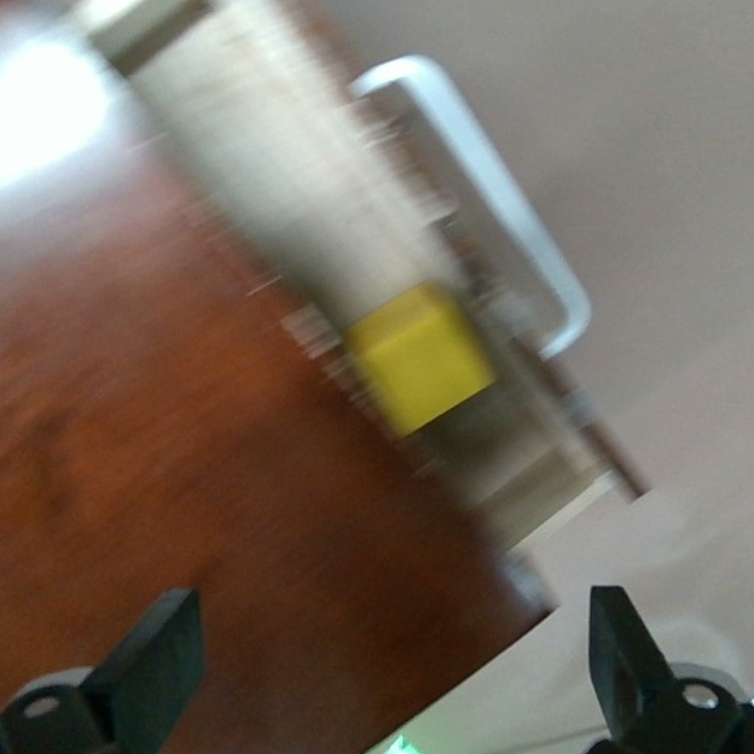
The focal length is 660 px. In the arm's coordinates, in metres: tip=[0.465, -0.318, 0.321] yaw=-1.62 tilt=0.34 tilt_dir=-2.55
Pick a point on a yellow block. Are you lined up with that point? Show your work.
Yellow block: at (422, 359)
Spot straight below the gripper: (351, 408)
Offset right in the picture ≈ 0.038 m
Offset up in the picture ≈ 0.003 m
Picture right, in the arm's axes = (cos(yaw), sin(yaw)) = (cos(-1.62), sin(-1.62)) = (-0.049, -0.999)
Picture up, in the arm's axes = (-sin(yaw), cos(yaw)) = (0.999, -0.049)
Move = offset right × picture right + offset up × picture up = 0.038 × (-0.049, -0.999) + 0.003 × (0.999, -0.049) = (0.001, -0.038) m
Target = tip + move = (0.465, -0.318) + (0.001, -0.038) = (0.466, -0.356) m
Distance to move = √(0.001² + (-0.038)²) = 0.038 m
Lined up (within 0.02 m)? 0.038 ≥ 0.02, so no
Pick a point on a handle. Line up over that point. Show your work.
Handle: at (425, 82)
Spot straight below the gripper: (351, 408)
Offset right in the picture ≈ 0.047 m
Offset up in the picture ≈ 0.125 m
Picture right, in the arm's axes = (cos(yaw), sin(yaw)) = (cos(-1.62), sin(-1.62)) = (-0.049, -0.999)
Picture up, in the arm's axes = (-sin(yaw), cos(yaw)) = (0.999, -0.049)
Move = offset right × picture right + offset up × picture up = 0.047 × (-0.049, -0.999) + 0.125 × (0.999, -0.049) = (0.123, -0.053) m
Target = tip + move = (0.465, -0.318) + (0.123, -0.053) = (0.588, -0.371) m
Distance to move = √(0.123² + (-0.053)²) = 0.134 m
Lined up before moving (within 0.02 m)? 0.134 ≥ 0.02, so no
